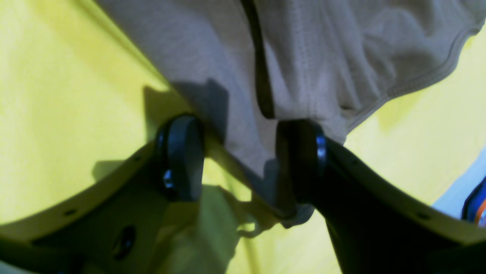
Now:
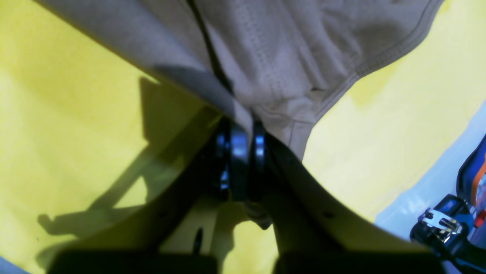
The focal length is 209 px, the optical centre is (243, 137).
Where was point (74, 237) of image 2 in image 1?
hidden
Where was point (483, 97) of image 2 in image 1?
out of view
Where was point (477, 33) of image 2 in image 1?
out of view
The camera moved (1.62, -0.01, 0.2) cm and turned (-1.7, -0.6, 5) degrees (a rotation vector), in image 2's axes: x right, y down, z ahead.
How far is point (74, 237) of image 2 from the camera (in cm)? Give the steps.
Same point in image 1: hidden, so can't triangulate
Depth by eye ≈ 11.5 cm
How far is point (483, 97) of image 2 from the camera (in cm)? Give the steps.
Same point in image 1: out of view, so can't triangulate
Depth by eye ≈ 21.7 cm
